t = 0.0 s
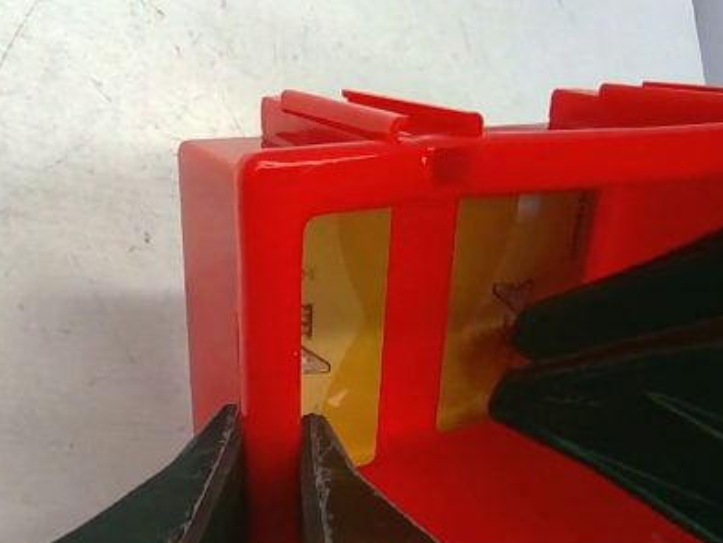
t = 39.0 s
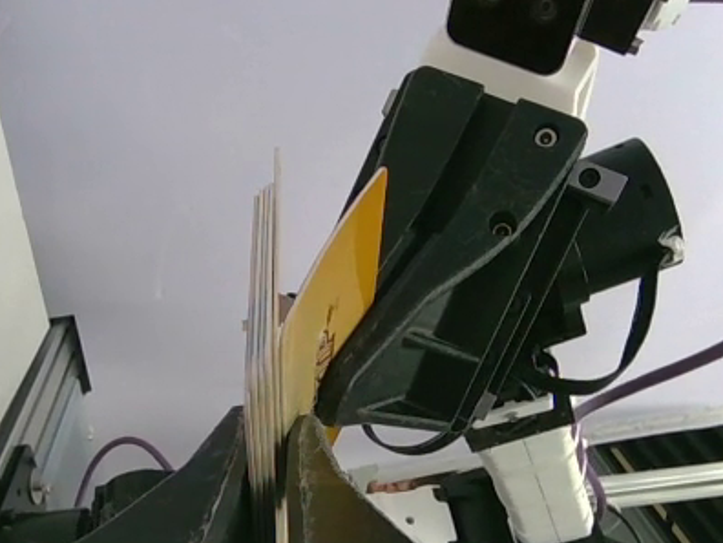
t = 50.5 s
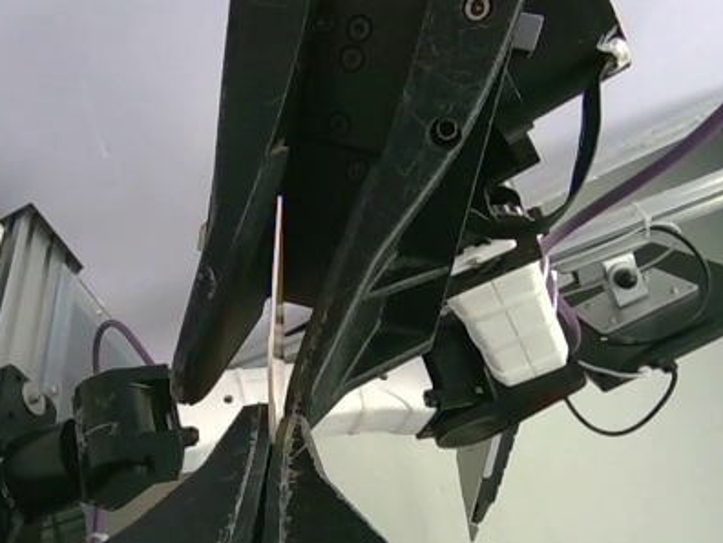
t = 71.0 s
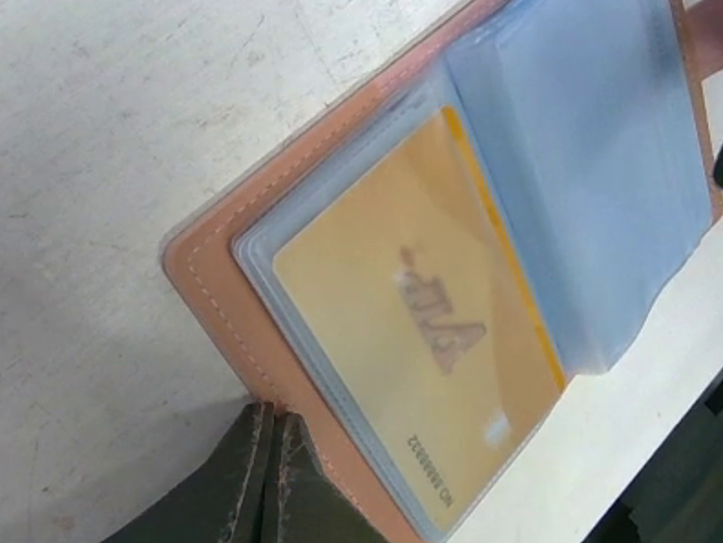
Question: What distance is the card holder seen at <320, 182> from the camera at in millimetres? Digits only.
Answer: 150

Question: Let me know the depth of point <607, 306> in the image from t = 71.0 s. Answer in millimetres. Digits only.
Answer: 196

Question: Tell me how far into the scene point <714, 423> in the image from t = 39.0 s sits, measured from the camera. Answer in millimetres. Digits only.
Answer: 1053

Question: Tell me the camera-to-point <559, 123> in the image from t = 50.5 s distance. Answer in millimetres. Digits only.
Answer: 821

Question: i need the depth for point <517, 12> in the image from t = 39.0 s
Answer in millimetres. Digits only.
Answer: 238

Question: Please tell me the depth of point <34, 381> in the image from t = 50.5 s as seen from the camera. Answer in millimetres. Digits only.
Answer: 591

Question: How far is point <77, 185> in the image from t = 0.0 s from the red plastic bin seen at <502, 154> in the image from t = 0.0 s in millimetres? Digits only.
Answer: 195

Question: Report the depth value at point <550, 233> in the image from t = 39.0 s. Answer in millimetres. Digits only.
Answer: 242

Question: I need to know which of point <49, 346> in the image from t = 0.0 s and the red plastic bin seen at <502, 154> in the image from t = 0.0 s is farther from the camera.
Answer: point <49, 346> in the image from t = 0.0 s

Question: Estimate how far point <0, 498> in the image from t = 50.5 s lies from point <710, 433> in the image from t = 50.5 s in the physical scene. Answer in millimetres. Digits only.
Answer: 2305

